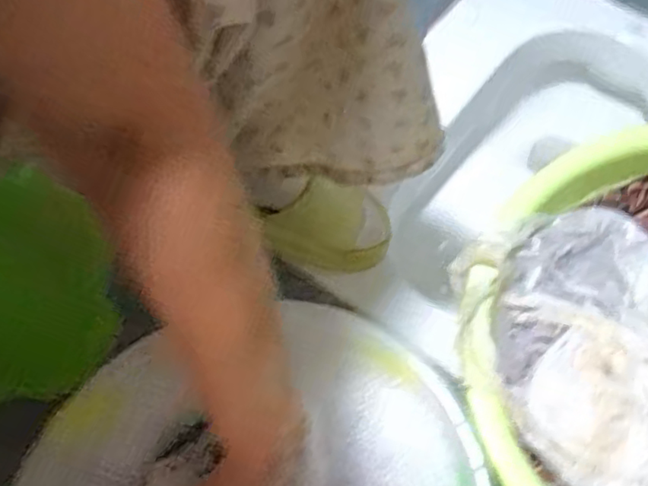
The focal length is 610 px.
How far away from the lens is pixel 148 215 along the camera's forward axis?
0.313m

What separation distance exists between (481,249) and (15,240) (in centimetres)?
40.7

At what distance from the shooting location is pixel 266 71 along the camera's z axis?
0.397 meters

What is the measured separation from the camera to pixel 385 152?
0.465 metres

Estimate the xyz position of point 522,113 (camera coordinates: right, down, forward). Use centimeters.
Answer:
(29.5, -19.1, 87.1)

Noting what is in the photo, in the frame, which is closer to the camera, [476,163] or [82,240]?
[82,240]

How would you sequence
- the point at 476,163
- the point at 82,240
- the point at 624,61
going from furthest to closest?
1. the point at 476,163
2. the point at 624,61
3. the point at 82,240

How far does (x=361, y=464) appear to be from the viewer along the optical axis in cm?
48.7

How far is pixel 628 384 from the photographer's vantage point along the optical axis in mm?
418

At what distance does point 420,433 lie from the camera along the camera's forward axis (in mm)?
480

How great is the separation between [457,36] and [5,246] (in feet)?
1.970

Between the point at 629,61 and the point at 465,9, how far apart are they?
0.239 meters

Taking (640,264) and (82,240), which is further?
(82,240)

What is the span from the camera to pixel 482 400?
1.361 ft

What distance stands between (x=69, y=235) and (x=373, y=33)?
359mm

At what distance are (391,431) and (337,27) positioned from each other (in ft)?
1.009

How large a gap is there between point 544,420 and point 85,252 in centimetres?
43.6

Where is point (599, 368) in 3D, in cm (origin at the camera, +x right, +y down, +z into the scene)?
(21.2, 9.7, 43.2)

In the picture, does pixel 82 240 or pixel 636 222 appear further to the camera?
pixel 82 240

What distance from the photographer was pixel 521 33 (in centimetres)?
81.3

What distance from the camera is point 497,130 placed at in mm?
882

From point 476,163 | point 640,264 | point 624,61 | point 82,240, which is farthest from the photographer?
point 476,163

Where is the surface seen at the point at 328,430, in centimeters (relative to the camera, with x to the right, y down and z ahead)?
(0.6, 15.4, 49.9)
